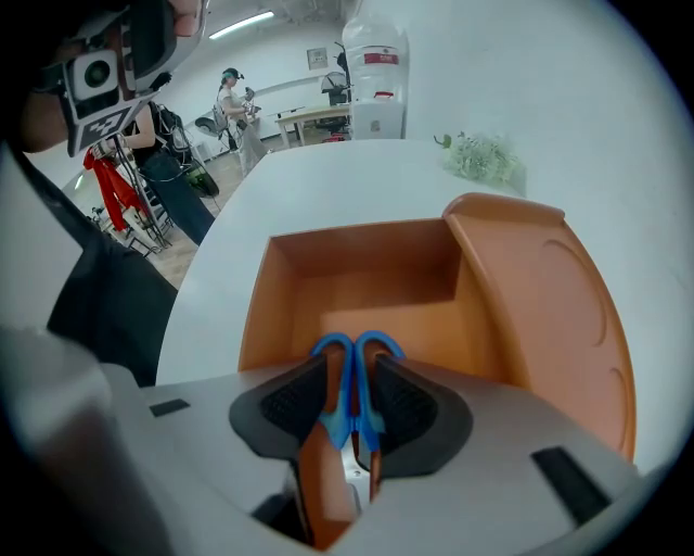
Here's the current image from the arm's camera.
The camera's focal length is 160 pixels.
The camera depth at the spot at 313,212 is 0.201 m.
The camera is separated from the open orange box at 368,283 by 0.138 m.
The spot at 243,205 and the spot at 264,340 differ in depth, and the closer of them is the spot at 264,340.
